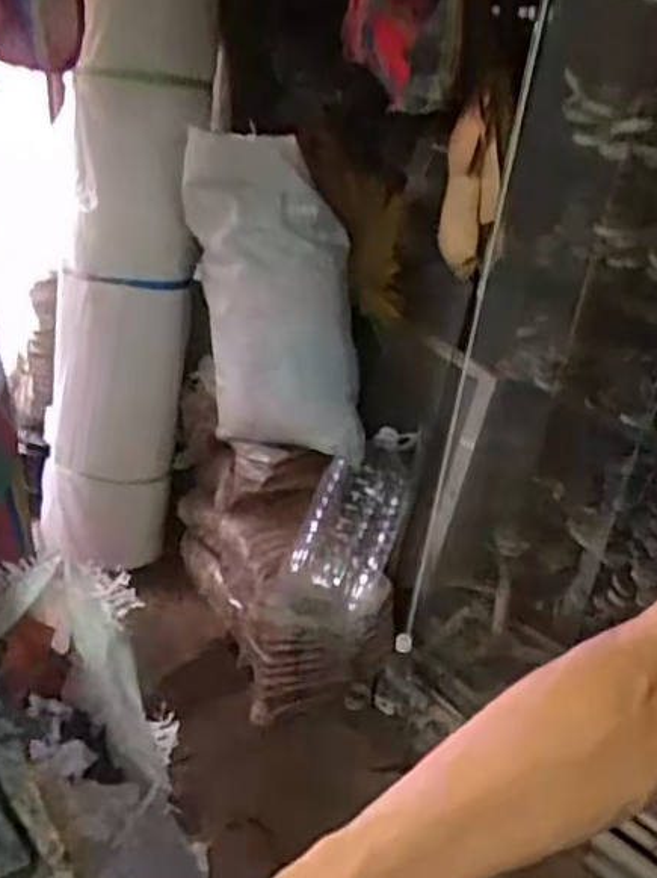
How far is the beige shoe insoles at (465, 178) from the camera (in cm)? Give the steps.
Edge pixels: (483, 98), (461, 278)
Actual size ≈ 34.2 cm
Size in pixels = sqrt((483 - 461)^2 + (278 - 98)^2) = 181 px
Focal length ≈ 850 px
Distance = focal length * actual size / size in pixels = 850 * 34.2 / 181 = 160.6 cm
